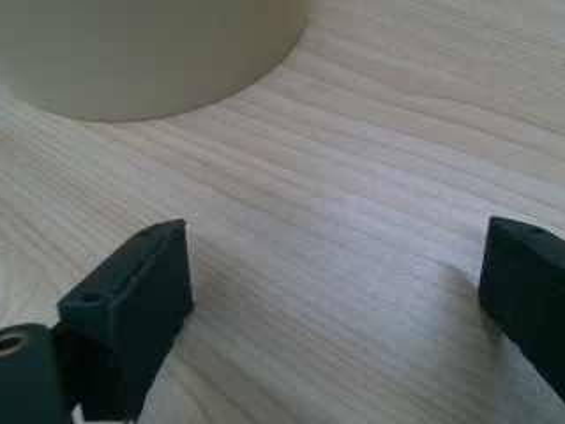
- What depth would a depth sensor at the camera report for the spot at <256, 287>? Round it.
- ~10 centimetres.
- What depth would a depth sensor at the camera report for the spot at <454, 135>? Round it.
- ~13 centimetres.
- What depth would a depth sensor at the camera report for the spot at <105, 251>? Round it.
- ~11 centimetres.
